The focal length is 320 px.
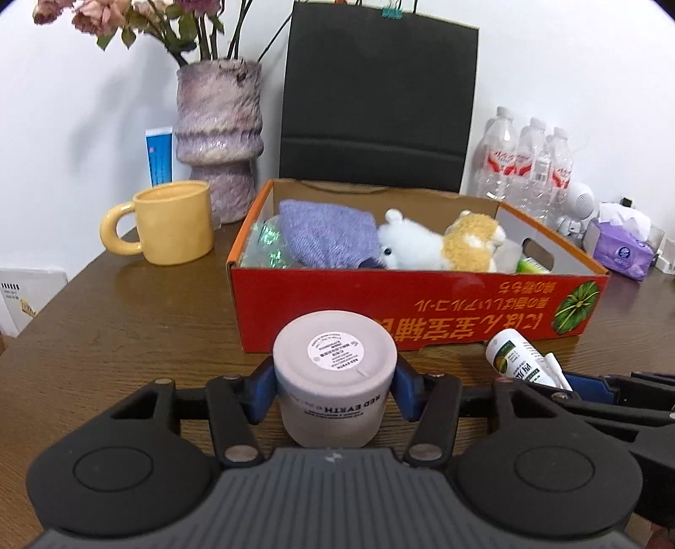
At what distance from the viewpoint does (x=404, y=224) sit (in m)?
0.288

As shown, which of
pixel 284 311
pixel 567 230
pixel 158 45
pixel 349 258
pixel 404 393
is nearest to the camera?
pixel 404 393

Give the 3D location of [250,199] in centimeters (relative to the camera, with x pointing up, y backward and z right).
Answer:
(13.2, -46.6, -13.0)

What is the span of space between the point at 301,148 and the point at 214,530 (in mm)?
407

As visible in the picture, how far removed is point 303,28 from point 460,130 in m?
0.250

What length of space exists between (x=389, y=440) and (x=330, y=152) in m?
0.344

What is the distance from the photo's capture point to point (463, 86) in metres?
0.339

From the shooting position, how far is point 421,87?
344 mm

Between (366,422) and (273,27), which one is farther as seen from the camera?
(273,27)

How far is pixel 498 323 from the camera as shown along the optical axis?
224mm

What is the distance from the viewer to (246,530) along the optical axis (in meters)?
0.037

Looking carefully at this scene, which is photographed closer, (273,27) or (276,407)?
(276,407)

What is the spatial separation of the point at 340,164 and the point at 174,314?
27.6 centimetres

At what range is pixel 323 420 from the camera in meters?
0.119

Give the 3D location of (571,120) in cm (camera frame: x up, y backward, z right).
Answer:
(34.2, -45.2, 49.6)

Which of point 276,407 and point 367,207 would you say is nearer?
point 276,407

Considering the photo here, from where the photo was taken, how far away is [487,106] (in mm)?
457

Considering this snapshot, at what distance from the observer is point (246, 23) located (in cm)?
37.2

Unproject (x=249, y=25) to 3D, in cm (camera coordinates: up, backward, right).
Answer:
(42.7, -37.5, -14.0)

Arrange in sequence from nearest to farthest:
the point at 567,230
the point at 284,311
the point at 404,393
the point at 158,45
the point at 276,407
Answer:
the point at 404,393 → the point at 276,407 → the point at 284,311 → the point at 158,45 → the point at 567,230

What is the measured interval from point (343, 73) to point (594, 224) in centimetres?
53.3

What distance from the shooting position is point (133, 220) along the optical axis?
1.745ft

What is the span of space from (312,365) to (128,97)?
0.612 m
